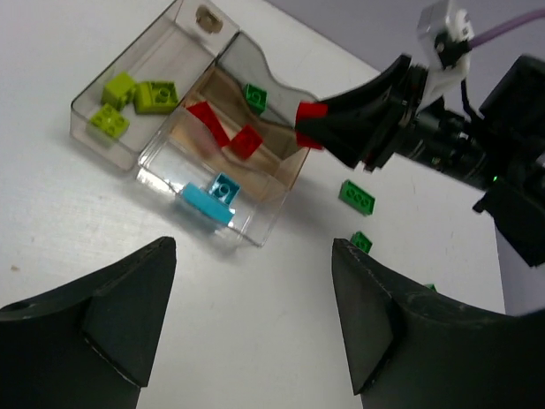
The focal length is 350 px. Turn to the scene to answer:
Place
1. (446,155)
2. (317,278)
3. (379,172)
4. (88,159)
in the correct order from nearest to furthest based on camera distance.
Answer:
(446,155) → (88,159) → (317,278) → (379,172)

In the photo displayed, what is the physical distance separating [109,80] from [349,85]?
0.43 meters

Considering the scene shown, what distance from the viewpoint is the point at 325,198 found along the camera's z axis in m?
0.54

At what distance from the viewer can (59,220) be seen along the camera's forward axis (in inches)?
13.52

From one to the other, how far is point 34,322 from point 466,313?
0.268ft

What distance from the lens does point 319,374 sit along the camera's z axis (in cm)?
45.4

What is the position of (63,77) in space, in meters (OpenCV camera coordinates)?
(-0.234, -0.142, 0.379)

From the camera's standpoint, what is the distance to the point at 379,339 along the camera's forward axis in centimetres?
8.6

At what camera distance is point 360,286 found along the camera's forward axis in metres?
0.10

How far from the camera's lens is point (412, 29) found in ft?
1.99

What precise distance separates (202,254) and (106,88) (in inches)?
8.39

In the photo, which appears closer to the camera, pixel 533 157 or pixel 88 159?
pixel 533 157

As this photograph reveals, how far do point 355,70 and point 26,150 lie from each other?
555mm

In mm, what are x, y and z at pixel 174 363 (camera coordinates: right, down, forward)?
(-105, 170, 366)

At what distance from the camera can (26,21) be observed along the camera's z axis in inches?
14.72

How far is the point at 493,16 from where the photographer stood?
1.867ft

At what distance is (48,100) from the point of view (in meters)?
0.36

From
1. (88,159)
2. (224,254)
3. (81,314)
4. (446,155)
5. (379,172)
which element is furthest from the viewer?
(379,172)

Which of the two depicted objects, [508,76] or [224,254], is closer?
[508,76]

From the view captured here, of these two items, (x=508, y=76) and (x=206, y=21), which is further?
(x=206, y=21)

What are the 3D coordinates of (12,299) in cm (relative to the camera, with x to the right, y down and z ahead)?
(-23.7, 8.6, 30.8)

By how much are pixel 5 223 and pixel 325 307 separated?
1.276 ft

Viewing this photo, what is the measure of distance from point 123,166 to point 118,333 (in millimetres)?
318
